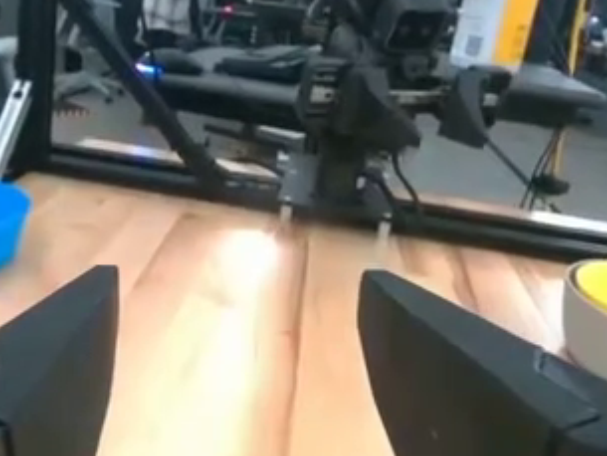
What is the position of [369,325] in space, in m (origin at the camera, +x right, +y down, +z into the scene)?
(0.010, 0.015, 0.107)

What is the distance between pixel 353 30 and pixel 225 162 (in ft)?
0.980

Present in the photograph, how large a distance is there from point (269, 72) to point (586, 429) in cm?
115.8

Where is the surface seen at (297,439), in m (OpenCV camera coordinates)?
(-0.006, 0.123, 0.392)

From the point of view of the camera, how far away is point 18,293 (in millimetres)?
467

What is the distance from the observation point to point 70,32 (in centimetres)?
70.5

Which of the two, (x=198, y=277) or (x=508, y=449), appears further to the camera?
(x=198, y=277)

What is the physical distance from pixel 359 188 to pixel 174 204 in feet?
0.679

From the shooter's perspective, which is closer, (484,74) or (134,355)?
(134,355)

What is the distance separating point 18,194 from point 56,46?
0.234 meters

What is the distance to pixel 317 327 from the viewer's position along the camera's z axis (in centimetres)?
51.1

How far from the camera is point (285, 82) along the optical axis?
1.170 m

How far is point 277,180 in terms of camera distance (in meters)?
0.773

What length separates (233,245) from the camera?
0.624 metres

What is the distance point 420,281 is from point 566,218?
391 mm

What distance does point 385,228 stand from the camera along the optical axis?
28.04 inches

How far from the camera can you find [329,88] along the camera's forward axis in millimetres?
546

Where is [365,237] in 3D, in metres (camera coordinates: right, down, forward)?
(0.061, 0.009, 0.703)

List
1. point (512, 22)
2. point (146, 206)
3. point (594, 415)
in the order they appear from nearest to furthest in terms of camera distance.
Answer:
point (594, 415), point (146, 206), point (512, 22)

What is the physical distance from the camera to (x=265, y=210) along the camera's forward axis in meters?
0.731

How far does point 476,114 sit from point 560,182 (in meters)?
0.833

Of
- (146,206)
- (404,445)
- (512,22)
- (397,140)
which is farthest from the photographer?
(512,22)

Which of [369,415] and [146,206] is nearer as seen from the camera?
[369,415]
